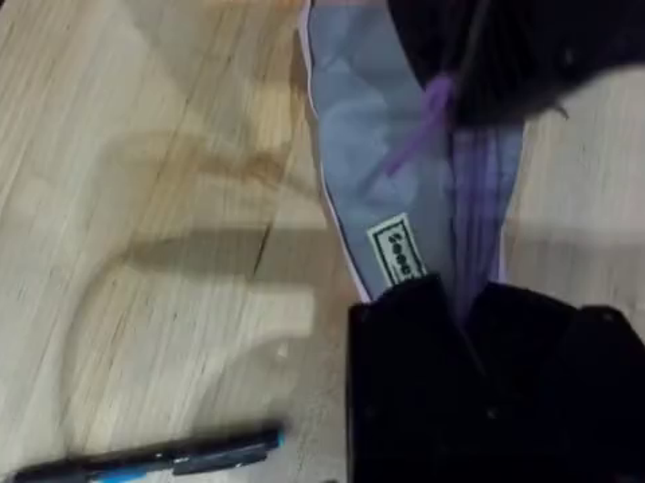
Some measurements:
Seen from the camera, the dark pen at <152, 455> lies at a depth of 24.8 cm.
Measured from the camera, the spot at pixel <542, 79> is 10.5 cm away.
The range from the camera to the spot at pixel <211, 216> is 27.0 cm.
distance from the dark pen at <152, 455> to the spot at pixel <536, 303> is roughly 20.4 cm
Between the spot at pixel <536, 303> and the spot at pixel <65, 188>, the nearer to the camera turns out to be the spot at pixel <536, 303>.
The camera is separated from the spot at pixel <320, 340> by 26.3 cm.
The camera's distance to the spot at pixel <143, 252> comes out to 26.6 cm.
